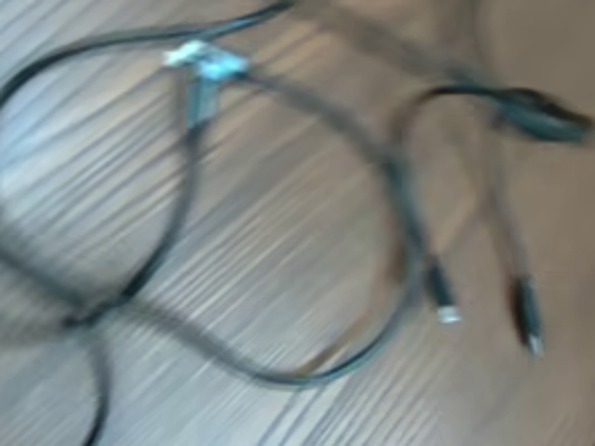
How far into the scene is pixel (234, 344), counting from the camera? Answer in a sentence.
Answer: In this image, the depth of pixel (234, 344) is roughly 34.8 cm.
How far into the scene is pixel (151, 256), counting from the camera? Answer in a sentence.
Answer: In this image, the depth of pixel (151, 256) is roughly 32.8 cm.
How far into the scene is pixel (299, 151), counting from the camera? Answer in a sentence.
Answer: In this image, the depth of pixel (299, 151) is roughly 35.7 cm.
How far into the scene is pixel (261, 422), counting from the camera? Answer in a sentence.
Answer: In this image, the depth of pixel (261, 422) is roughly 35.6 cm.
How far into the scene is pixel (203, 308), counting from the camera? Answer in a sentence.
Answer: In this image, the depth of pixel (203, 308) is roughly 34.0 cm.
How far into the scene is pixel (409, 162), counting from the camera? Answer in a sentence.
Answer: In this image, the depth of pixel (409, 162) is roughly 38.7 cm.
